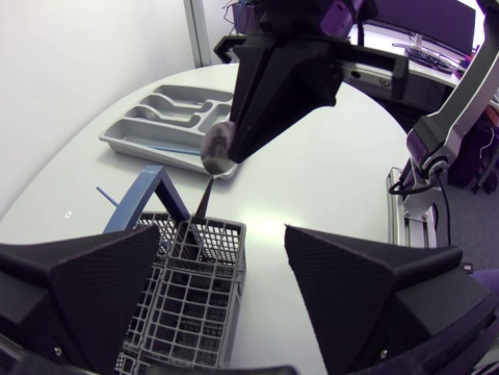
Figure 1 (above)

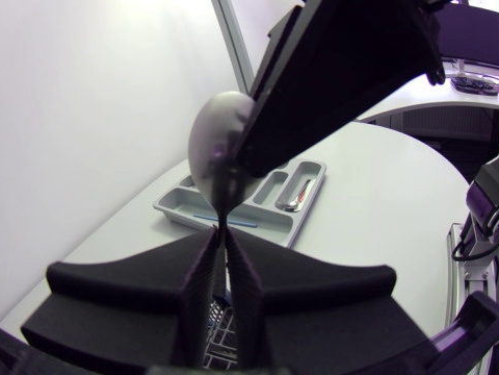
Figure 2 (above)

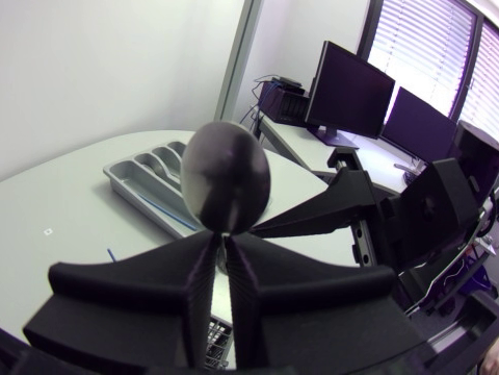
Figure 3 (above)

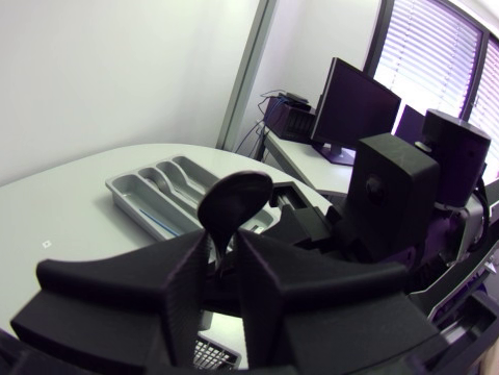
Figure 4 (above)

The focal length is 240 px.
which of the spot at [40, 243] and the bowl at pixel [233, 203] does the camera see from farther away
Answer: The spot at [40, 243]
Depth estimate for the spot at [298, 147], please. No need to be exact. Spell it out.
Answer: One thousand three hundred forty millimetres
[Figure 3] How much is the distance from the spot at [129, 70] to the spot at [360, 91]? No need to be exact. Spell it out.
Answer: One thousand one hundred ninety-nine millimetres
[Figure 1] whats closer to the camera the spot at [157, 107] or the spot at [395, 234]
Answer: The spot at [395, 234]
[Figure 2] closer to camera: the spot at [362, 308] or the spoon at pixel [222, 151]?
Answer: The spot at [362, 308]
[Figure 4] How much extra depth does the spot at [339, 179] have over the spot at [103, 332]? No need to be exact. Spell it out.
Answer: One thousand one hundred two millimetres
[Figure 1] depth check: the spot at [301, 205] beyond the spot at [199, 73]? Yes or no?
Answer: No
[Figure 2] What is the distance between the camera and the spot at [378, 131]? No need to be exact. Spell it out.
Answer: Six hundred ninety-six millimetres
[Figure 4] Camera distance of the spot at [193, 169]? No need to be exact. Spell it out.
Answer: Six hundred ninety-nine millimetres
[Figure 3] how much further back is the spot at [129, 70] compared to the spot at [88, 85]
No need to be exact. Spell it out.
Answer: One hundred twelve millimetres
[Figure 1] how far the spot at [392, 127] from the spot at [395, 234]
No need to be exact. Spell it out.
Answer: Three hundred sixty-four millimetres
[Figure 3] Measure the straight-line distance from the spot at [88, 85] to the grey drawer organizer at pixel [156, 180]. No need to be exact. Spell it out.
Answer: Three hundred ninety millimetres
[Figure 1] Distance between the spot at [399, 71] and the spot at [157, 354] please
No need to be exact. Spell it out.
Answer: Two hundred seventy-three millimetres
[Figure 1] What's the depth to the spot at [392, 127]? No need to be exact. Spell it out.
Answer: Five hundred forty-nine millimetres
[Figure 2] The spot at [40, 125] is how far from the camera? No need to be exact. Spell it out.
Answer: Four hundred fifty-one millimetres
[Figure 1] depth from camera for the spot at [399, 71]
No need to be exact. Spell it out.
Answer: Ninety-eight millimetres
